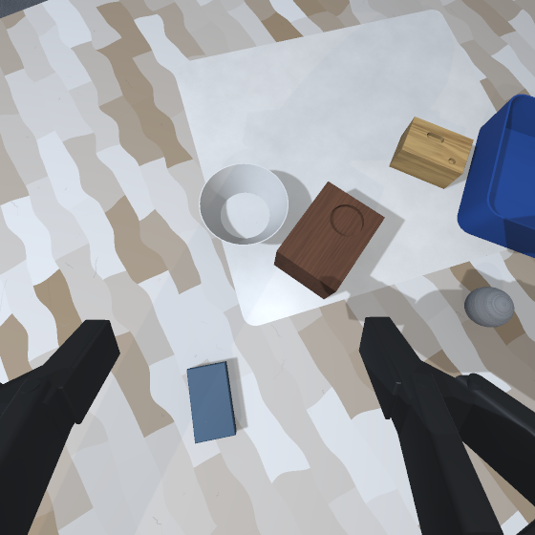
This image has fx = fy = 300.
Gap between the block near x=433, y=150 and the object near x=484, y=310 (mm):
119
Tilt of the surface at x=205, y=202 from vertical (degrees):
29
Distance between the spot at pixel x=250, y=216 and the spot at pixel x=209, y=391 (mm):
180
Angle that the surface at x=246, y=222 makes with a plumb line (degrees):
90
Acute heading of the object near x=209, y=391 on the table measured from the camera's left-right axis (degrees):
80
